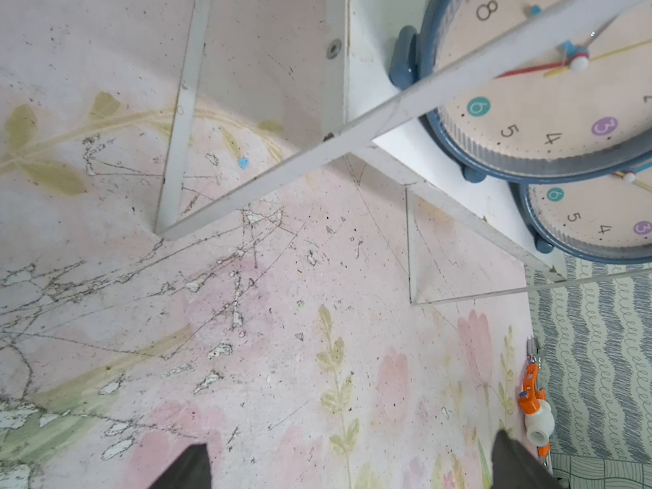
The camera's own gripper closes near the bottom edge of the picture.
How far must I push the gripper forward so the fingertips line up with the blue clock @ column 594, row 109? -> I'd say 11.1 cm.
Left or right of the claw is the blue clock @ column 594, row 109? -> Going by the photo, right.
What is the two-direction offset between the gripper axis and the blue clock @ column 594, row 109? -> Shift 10.5 cm right and 6.5 cm up.
